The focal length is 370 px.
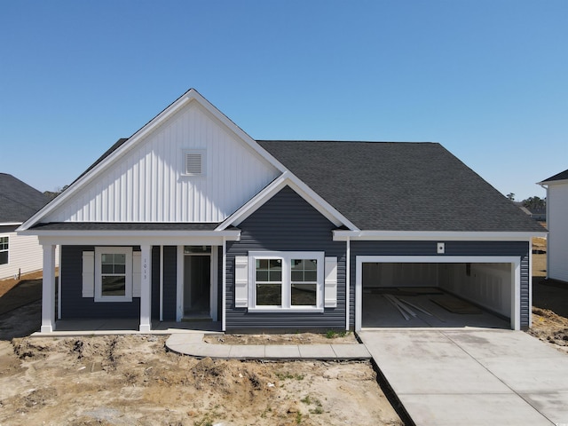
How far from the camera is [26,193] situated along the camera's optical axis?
2992cm

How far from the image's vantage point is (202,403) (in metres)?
7.78

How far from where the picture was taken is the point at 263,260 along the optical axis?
39.8 ft

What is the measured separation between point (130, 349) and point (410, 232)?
9314mm

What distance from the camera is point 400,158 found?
17.2 m

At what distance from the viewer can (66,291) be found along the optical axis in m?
13.4

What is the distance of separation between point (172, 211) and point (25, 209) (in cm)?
1929

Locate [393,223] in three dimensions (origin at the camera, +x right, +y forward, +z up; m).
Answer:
(3.68, 12.52, -0.34)

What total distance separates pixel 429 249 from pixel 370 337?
3.55 metres

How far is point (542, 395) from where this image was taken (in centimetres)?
806

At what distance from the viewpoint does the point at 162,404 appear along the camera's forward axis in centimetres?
770

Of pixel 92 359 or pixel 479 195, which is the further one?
pixel 479 195

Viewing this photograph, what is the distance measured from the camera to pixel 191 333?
1194 cm

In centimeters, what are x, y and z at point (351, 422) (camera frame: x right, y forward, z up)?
(130, 711, -399)

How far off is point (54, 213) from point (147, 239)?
3.35m

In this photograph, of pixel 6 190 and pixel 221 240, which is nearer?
pixel 221 240

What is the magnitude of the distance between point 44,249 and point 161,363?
18.8 feet

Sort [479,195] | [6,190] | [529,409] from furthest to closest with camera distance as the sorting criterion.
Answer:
[6,190]
[479,195]
[529,409]

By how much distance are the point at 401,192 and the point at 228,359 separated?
8.85 metres

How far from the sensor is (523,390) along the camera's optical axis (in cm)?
826

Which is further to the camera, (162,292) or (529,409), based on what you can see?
(162,292)

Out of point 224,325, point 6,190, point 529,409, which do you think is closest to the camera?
point 529,409

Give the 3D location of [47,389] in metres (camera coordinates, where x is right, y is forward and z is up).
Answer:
(-5.30, 8.35, -3.95)
